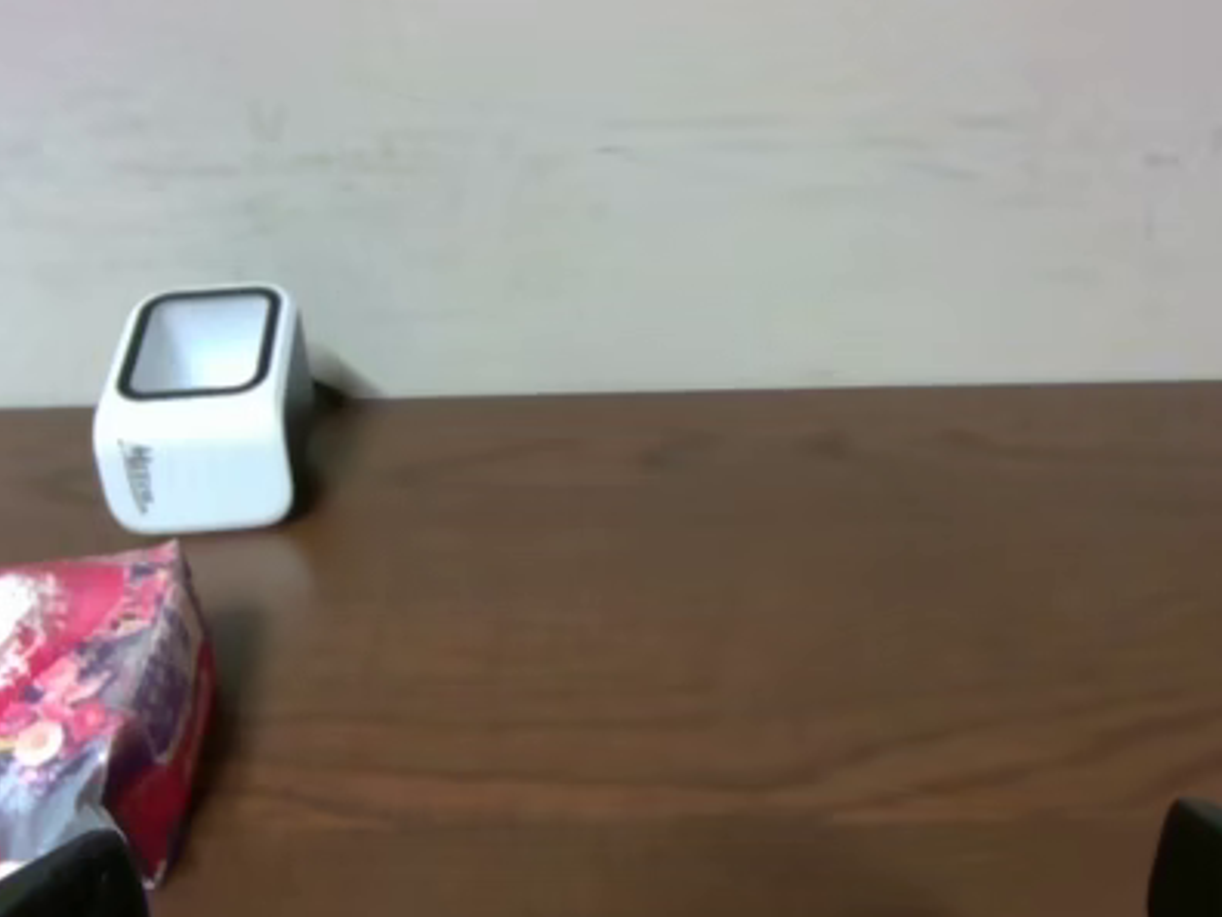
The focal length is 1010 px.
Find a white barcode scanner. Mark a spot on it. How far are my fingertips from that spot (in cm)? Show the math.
Where the fingertips would meet: at (624, 913), depth ≈ 9.5 cm
White barcode scanner: at (192, 409), depth ≈ 46.0 cm
Forward = object depth - fingertip depth = 46.0 - 9.5 = 36.5 cm
Right of the fingertips ≈ -20.0 cm
Down from the fingertips ≈ -9.8 cm
Total distance = √(forward² + right² + down²) = √(36.5² + (-20.0)² + (-9.8)²) = 42.8 cm
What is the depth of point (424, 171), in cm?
54.5
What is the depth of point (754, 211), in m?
0.55
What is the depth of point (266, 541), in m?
0.47
